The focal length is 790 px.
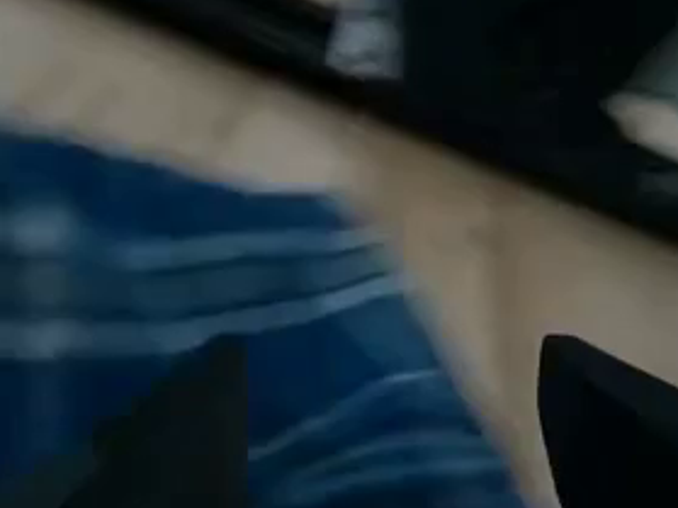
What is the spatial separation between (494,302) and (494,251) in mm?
37

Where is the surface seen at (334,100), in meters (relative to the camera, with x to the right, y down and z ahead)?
(-0.003, -0.084, 0.428)

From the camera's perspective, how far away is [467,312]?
0.349 meters

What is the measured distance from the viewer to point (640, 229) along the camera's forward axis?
0.453 m

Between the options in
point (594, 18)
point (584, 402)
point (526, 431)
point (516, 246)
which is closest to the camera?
point (584, 402)

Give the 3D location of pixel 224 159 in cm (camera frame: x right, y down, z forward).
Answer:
(-5.2, -4.3, 35.9)

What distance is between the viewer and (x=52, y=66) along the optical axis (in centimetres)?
35.7

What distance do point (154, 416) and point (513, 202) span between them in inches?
14.47

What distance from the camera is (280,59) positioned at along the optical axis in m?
0.419

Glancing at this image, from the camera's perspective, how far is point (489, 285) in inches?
14.50

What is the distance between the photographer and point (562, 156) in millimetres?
445

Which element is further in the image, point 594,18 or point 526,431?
point 526,431

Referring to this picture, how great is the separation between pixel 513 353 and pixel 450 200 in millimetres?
97

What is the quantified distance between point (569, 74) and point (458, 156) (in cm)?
27.0

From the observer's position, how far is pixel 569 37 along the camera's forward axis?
0.538ft

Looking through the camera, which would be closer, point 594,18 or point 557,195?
point 594,18

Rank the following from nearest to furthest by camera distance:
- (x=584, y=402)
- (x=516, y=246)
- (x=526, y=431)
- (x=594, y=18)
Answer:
(x=584, y=402)
(x=594, y=18)
(x=526, y=431)
(x=516, y=246)

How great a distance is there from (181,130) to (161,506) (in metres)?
0.312

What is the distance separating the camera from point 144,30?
407 mm

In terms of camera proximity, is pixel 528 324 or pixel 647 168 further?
pixel 647 168

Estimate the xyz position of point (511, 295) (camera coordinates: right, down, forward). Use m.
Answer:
(0.080, 0.019, 0.368)

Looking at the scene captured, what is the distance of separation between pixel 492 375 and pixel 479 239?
86 mm

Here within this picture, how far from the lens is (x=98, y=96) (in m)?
0.357
